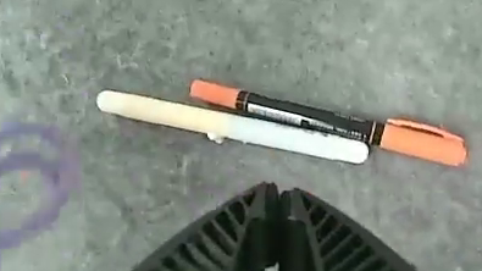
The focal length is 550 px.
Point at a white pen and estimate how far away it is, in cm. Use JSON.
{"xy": [220, 125], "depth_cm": 28.1}
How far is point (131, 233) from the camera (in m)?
0.291
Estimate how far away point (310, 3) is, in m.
0.282
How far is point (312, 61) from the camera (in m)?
0.280
